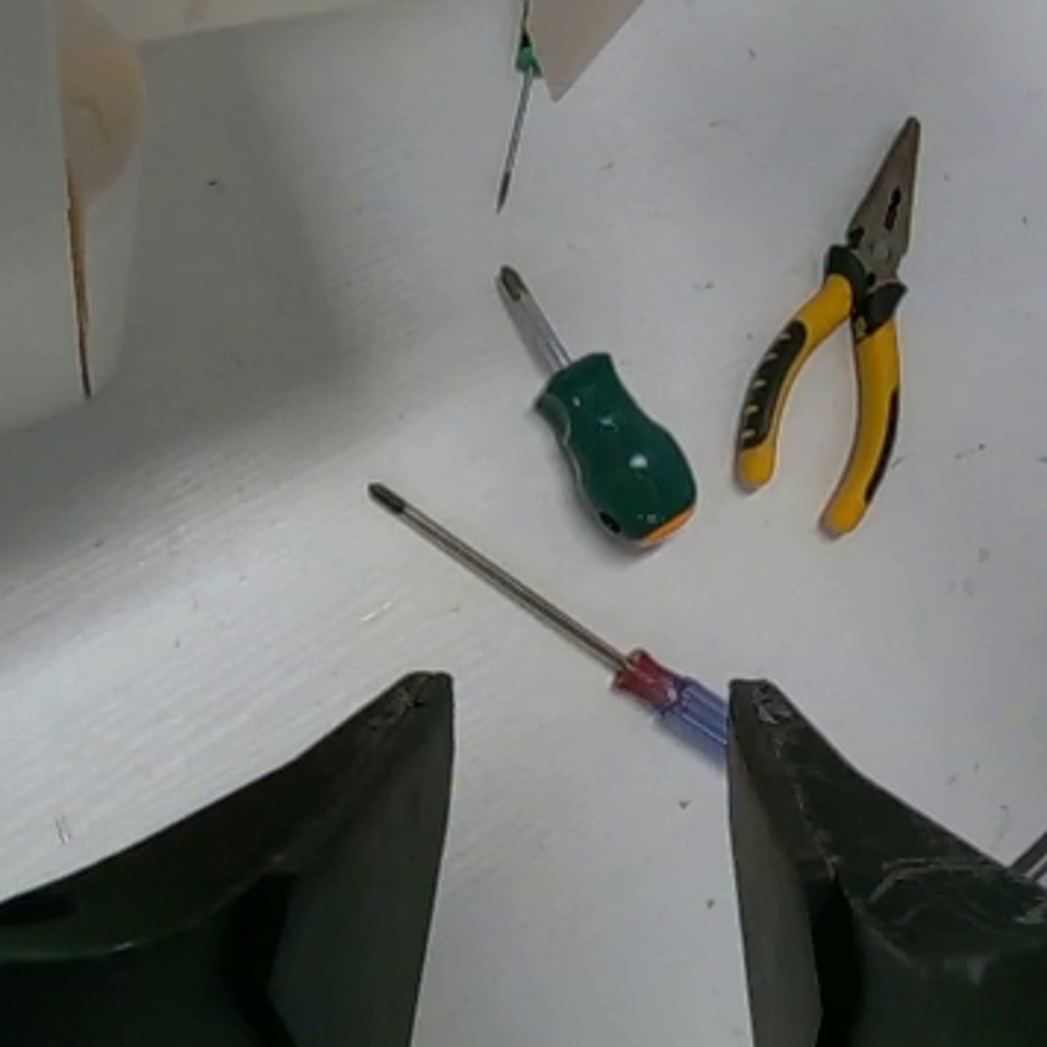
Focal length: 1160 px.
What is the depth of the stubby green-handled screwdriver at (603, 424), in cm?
38.4
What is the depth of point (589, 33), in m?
0.213
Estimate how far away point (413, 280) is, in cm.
36.0
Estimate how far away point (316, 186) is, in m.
0.350
